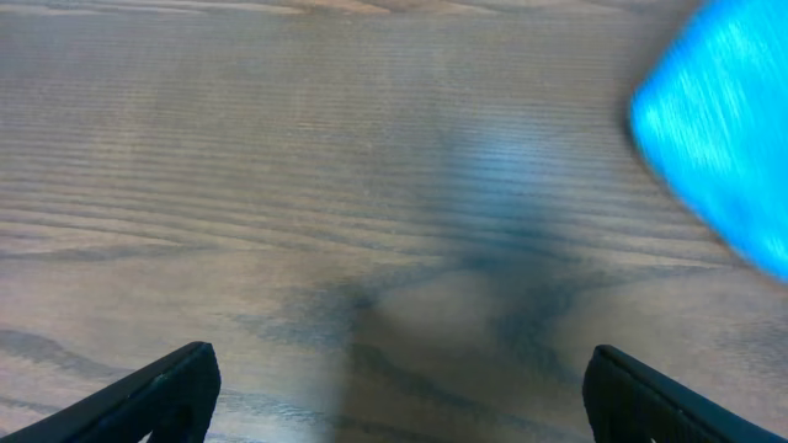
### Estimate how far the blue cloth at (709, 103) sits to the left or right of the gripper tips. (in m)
Right: 0.148 meters

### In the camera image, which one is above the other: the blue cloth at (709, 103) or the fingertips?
The blue cloth at (709, 103)

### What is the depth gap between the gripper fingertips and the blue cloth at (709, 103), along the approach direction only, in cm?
12.1 centimeters

